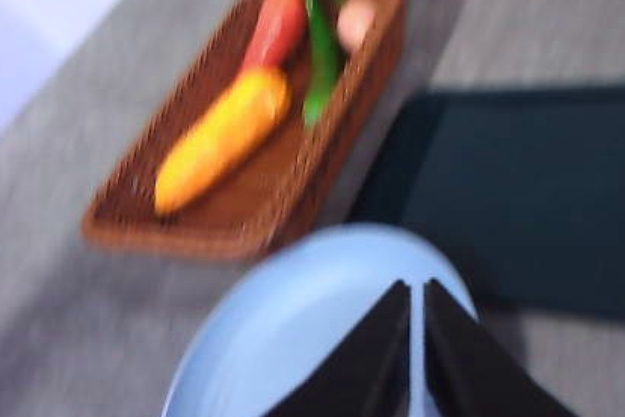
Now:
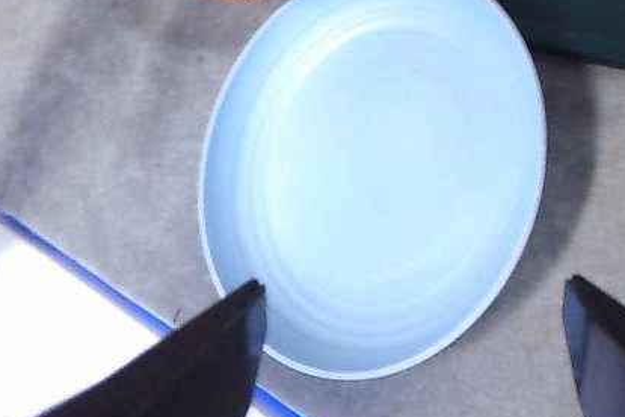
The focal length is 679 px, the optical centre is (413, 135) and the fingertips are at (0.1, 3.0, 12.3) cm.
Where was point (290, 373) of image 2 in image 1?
out of view
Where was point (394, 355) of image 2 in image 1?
out of view
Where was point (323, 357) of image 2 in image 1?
out of view
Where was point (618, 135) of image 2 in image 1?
[545, 367]
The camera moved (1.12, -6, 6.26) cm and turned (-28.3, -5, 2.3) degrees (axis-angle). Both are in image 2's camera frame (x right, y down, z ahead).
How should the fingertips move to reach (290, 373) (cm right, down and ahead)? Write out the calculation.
Match in image 1: out of view, so can't triangulate
Depth by eye: about 34.1 cm
Right of the camera = (x - centre x) * depth / focal length = (290 - 413) * 34.1 / 679 = -6.2 cm
Down from the camera = (y - centre y) * depth / focal length = (373 - 135) * 34.1 / 679 = 12.0 cm
From the fingertips = (right, down, depth) - fingertips = (-6.2, 12.0, 34.1) - (0.1, 3.0, 12.3) = (-6.3, 9.0, 21.8) cm
Would the fingertips close on that exact spot? no
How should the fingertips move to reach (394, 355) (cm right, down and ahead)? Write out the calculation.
Match in image 1: out of view, so can't triangulate
Depth by eye: about 28.5 cm
Right of the camera = (x - centre x) * depth / focal length = (394 - 413) * 28.5 / 679 = -0.8 cm
Down from the camera = (y - centre y) * depth / focal length = (355 - 135) * 28.5 / 679 = 9.2 cm
From the fingertips = (right, down, depth) - fingertips = (-0.8, 9.2, 28.5) - (0.1, 3.0, 12.3) = (-0.9, 6.2, 16.2) cm
Would the fingertips close on that exact spot? no
